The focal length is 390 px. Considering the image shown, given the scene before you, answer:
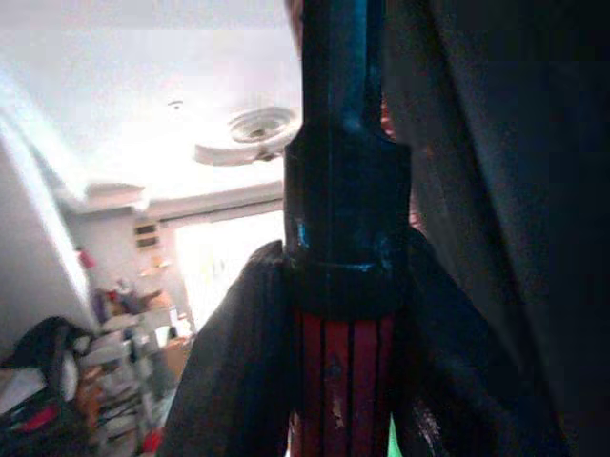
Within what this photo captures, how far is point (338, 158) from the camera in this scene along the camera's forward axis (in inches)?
2.44

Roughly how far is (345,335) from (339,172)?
28 millimetres

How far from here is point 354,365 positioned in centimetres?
6.8

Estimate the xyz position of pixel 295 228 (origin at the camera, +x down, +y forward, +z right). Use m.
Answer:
(0.000, 0.067, -0.002)

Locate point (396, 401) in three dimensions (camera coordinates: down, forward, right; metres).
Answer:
(0.031, 0.069, 0.016)

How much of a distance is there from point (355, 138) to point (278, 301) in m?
0.03

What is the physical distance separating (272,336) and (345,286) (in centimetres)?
1.4

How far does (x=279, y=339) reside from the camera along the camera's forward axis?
6.2cm

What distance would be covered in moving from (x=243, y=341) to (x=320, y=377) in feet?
0.06

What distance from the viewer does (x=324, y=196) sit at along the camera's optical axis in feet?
0.21

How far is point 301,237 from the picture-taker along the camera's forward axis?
66 millimetres

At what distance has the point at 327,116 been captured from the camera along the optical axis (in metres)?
0.06

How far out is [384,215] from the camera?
0.06 meters

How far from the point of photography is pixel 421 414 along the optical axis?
60 millimetres

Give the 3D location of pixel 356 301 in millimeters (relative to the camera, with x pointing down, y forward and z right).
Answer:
(12, 65, 8)

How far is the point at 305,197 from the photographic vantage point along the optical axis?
0.07 metres

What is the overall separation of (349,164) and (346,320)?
26 millimetres

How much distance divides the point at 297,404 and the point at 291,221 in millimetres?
35
